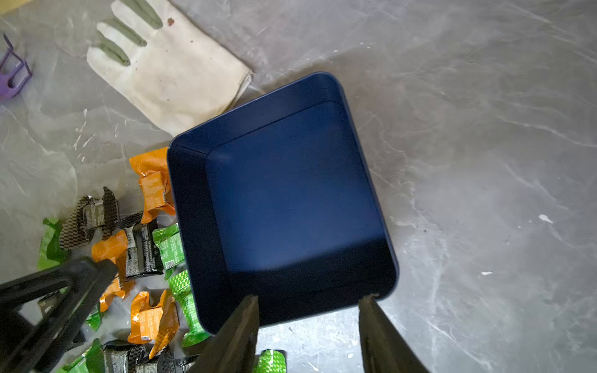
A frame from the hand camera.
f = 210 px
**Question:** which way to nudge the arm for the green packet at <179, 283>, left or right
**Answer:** left

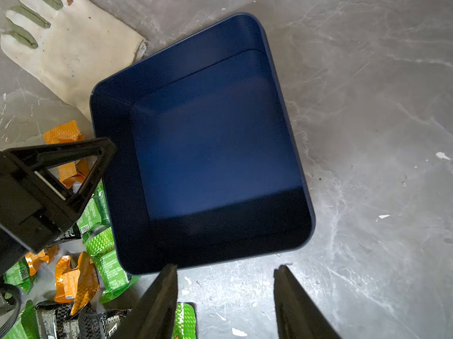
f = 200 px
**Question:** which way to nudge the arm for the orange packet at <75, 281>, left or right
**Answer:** left

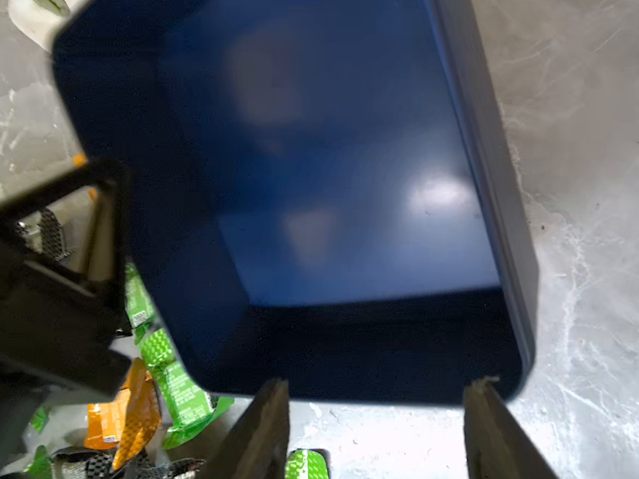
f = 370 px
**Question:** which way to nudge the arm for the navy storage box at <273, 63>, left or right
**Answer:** left

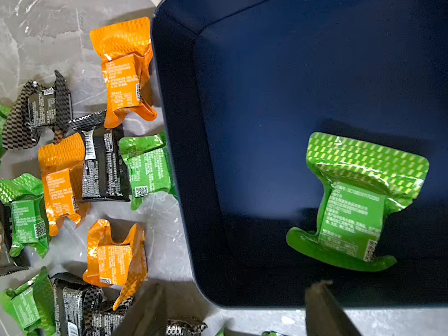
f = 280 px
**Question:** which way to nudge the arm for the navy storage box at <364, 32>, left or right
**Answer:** right

